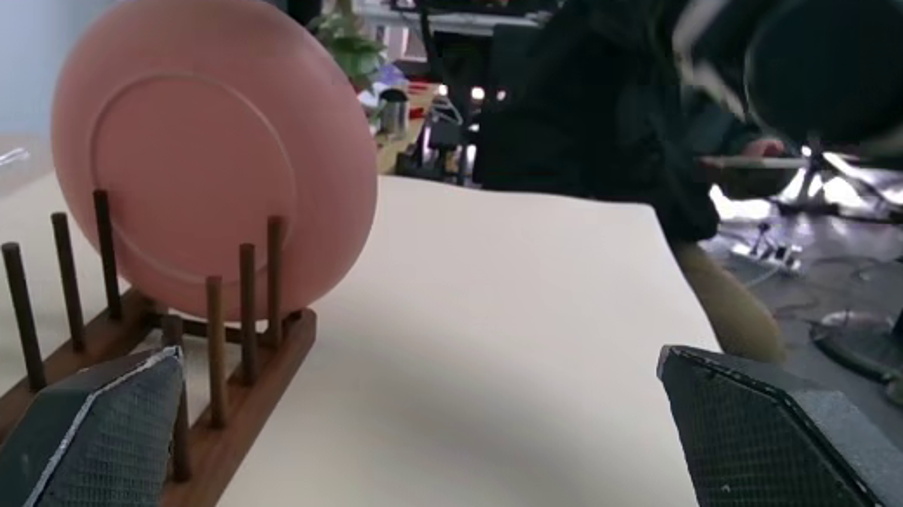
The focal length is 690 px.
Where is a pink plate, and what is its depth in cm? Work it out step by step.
Pixel: (204, 108)
Edges: (92, 25), (336, 281)
Size in the image = √((336 - 92)² + (281 - 25)²) = 354 px
True size ≈ 18.4 cm
Distance from the camera = focal length · true size / size in the image = 690 · 18.4 / 354 = 35.9 cm
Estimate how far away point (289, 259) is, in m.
0.374
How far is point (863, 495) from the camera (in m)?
0.063
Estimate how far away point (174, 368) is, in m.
0.100
